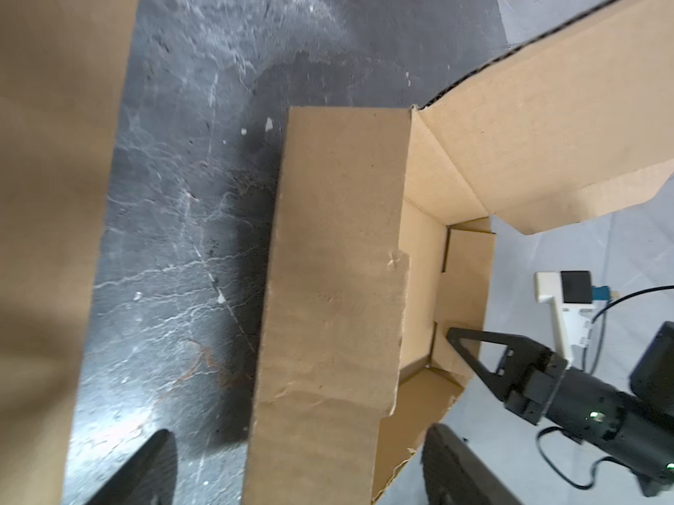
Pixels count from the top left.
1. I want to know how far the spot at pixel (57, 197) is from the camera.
The camera is 0.086m from the spot at pixel (57, 197).
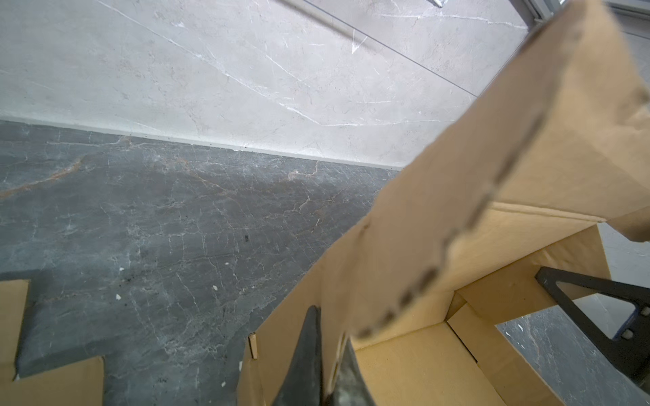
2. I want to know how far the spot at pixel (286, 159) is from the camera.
The camera is 0.428m from the spot at pixel (286, 159).
